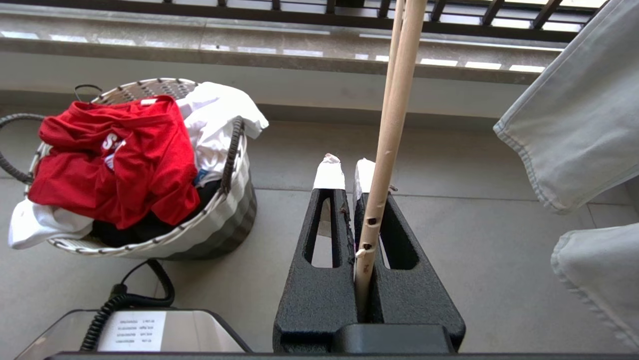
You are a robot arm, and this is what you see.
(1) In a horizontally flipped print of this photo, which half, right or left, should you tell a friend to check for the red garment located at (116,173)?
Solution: right
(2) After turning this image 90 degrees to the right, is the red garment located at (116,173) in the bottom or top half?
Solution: top
